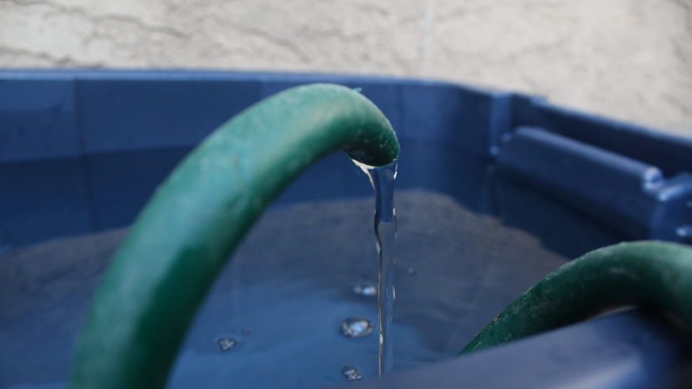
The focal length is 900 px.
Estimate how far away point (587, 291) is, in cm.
28.6
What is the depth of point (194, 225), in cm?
23.3
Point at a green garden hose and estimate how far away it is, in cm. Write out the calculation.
Pixel: (212, 226)
Edge pixels: (71, 383), (341, 87)
Span in pixels = √((341 - 71)² + (383 - 87)²) = 401 px
Real span ≈ 10.5 cm
Depth = focal length · real span / span in pixels = 900 · 10.5 / 401 = 23.6 cm
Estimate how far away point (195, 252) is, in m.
0.231
